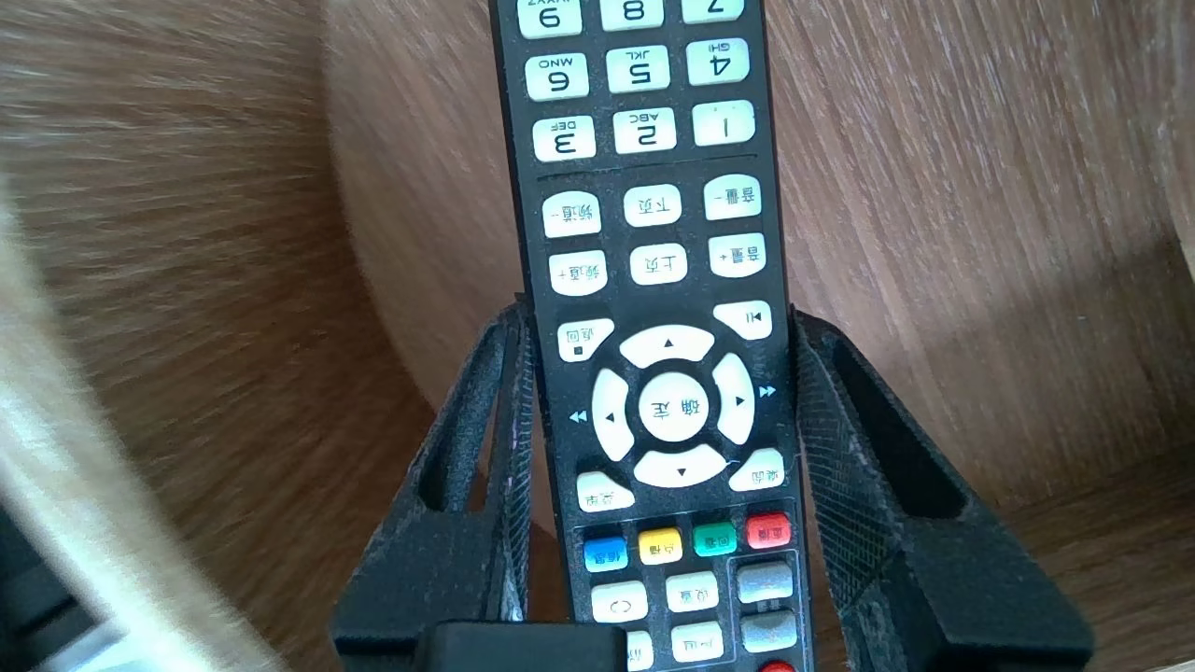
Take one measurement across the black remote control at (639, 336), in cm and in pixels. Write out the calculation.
Real span ≈ 4.5 cm
Opposite edges: (539, 345), (787, 324)
Span in pixels = √((787 − 539)² + (345 − 324)²) = 249 px
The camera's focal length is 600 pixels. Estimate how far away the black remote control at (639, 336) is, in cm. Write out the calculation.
Depth = focal length × real span / span in pixels = 600 × 4.5 / 249 = 10.8 cm
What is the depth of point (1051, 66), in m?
0.160
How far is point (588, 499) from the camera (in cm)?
11.2
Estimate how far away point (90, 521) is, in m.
0.094
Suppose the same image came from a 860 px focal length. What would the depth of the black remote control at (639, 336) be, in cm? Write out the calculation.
Depth = focal length × real span / span in pixels = 860 × 4.5 / 249 = 15.5 cm
